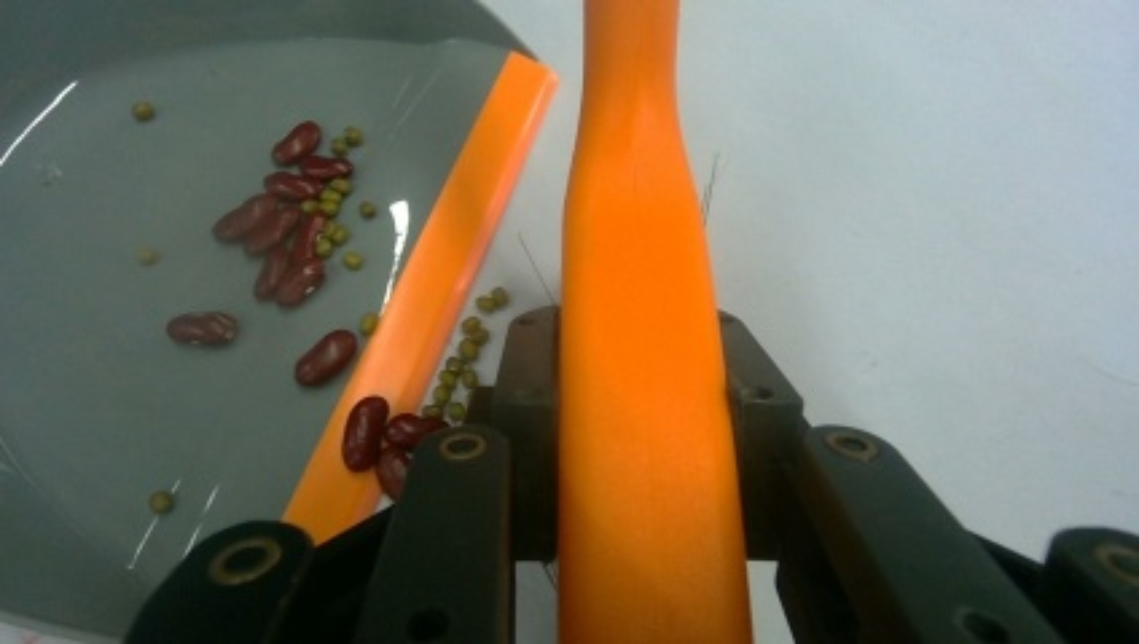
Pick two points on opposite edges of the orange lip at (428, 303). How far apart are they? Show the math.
Physical size ~ 1.7 cm
Edge pixels: (396, 288), (457, 316)
Size in pixels = sqrt((457 - 396)**2 + (316 - 288)**2) = 67 px
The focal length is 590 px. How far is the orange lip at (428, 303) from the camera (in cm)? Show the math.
Depth = focal length * physical size / size in pixels = 590 * 1.7 / 67 = 15.0 cm
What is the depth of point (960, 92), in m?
0.19
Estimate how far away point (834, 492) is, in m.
0.06
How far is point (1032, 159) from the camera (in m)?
0.18
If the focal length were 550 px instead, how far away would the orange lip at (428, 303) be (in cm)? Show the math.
Depth = focal length * physical size / size in pixels = 550 * 1.7 / 67 = 14.0 cm
